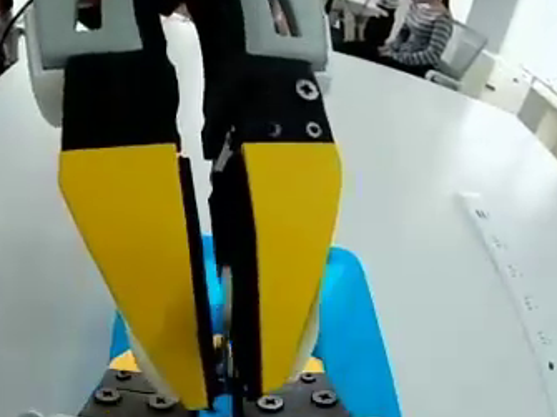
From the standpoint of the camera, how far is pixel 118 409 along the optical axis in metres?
0.067

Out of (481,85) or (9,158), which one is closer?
(9,158)

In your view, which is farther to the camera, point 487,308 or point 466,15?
point 466,15

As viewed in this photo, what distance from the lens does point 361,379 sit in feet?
0.518

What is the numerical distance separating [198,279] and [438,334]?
0.781ft

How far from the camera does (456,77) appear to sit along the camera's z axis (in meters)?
1.798

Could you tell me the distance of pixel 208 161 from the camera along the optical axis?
0.304 metres

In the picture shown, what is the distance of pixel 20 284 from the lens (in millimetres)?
166

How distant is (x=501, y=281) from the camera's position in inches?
11.80

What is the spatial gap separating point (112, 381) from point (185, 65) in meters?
0.456

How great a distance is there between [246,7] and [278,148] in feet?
0.130

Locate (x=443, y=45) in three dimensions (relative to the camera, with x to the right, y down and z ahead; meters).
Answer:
(1.004, -0.909, 1.740)

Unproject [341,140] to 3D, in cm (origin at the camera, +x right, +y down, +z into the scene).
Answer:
(7.5, -7.8, 40.3)

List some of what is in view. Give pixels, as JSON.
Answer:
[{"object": "slim steel tweezers", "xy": [225, 291]}]

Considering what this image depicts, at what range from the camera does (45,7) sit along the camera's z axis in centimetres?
5.8

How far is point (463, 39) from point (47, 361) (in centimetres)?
228.1

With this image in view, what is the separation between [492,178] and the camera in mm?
470

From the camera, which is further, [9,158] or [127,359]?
[9,158]
